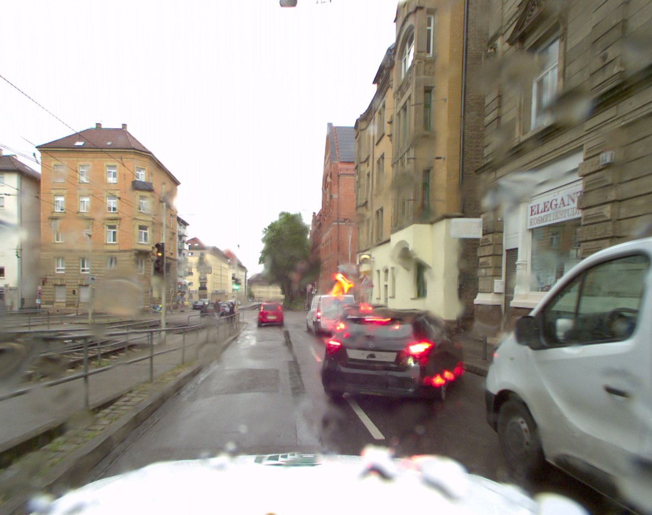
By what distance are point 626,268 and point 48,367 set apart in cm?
1048

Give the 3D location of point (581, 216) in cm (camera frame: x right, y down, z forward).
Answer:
(539, -80, 941)

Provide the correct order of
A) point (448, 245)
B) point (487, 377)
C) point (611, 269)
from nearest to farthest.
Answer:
point (611, 269) → point (487, 377) → point (448, 245)

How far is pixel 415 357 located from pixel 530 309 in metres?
2.24

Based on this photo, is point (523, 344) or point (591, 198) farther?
point (591, 198)

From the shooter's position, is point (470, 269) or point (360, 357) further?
point (470, 269)

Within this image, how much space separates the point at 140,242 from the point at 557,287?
49.8 meters

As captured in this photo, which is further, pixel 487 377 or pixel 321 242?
pixel 321 242

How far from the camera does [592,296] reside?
8.75 ft

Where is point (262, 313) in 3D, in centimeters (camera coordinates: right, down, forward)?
(-406, 347, 2465)

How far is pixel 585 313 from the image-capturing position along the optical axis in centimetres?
281

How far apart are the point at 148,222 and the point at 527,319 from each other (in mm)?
50066

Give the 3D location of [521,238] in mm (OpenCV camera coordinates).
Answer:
(5313, -443, 11913)

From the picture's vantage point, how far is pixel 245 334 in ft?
61.3

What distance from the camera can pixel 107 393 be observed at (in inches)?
202

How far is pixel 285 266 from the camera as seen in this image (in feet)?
251

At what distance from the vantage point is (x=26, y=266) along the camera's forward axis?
46.9 m

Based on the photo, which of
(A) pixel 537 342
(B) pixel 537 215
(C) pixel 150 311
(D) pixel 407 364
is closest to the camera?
(A) pixel 537 342

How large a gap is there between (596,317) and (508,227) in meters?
10.6

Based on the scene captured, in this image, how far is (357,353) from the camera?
18.9 feet

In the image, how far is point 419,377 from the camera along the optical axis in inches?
214

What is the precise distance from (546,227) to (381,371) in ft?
27.9

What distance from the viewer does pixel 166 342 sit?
14070 millimetres
